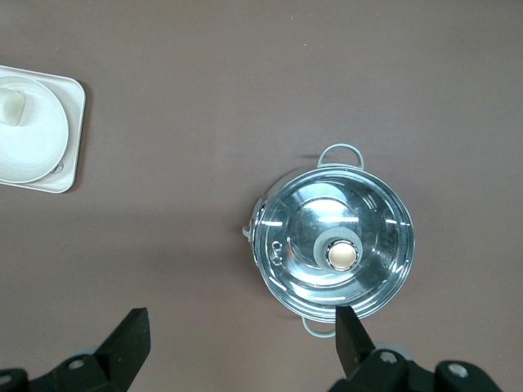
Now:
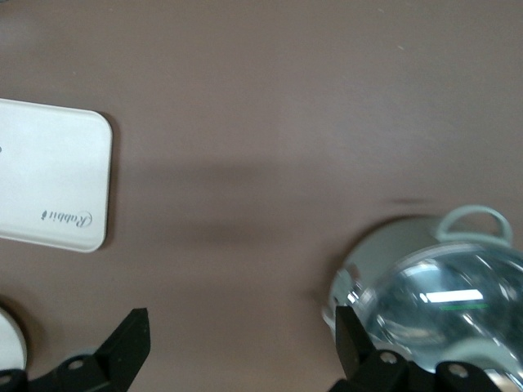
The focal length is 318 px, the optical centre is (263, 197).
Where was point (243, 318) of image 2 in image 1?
[186, 250]
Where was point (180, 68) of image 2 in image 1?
[143, 50]
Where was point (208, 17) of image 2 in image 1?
[166, 14]
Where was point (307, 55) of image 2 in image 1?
[238, 46]
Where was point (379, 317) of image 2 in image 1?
[286, 237]
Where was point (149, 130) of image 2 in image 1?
[116, 96]
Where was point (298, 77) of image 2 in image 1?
[232, 61]
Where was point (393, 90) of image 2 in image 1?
[299, 74]
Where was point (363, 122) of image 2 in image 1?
[278, 96]
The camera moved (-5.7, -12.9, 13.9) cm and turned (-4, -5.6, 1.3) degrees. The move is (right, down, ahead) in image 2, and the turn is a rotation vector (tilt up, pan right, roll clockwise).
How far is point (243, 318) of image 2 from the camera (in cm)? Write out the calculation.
Same point in image 1: (186, 250)
Lens distortion: small
With the camera's turn undone = (186, 250) rotated by (4, 5.6, -1.3) degrees = (220, 228)
Disparity in y = 228 - 318 = -90 px
Pixels from centre = 228 - 197 = 31 px
Depth = (focal length * move down - pixels from centre * move ahead) / disparity = (318 * (-12.9) - 31 * 13.9) / (-90) = (-4102.2 - 430.9) / (-90) = -4533.1 / (-90) = 50.4 cm
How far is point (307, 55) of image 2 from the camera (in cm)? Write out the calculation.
Same point in image 1: (238, 46)
Lens distortion: small
With the camera's turn undone = (238, 46) rotated by (4, 5.6, -1.3) degrees = (265, 19)
Disparity in x = 265 - 307 = -42 px
Pixels from centre = 265 - 263 = 2 px
Depth = (focal length * move right - pixels from centre * move ahead) / disparity = (318 * (-5.7) - 2 * 13.9) / (-42) = (-1812.6 - 27.8) / (-42) = -1840.4 / (-42) = 43.8 cm
